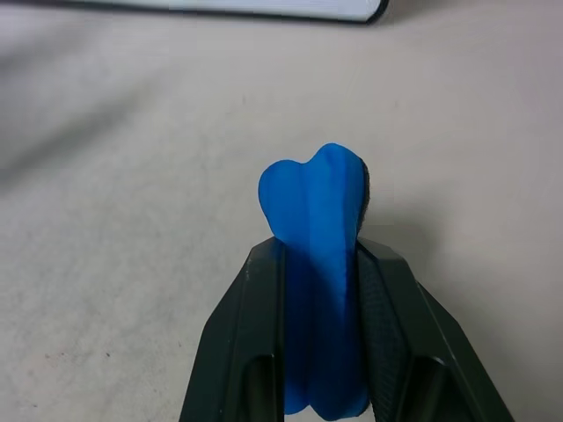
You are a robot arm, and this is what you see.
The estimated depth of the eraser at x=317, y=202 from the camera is 9.0 centimeters.
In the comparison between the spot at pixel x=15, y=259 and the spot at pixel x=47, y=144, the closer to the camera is the spot at pixel x=15, y=259.
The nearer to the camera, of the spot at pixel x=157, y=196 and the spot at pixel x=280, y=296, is the spot at pixel x=280, y=296.
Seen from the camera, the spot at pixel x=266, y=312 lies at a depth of 6.5 centimeters.
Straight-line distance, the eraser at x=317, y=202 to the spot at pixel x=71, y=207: 14.0 centimeters.
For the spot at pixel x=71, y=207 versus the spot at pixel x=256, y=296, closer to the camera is the spot at pixel x=256, y=296.
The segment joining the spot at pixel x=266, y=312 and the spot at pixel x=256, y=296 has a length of 0.4 centimeters.
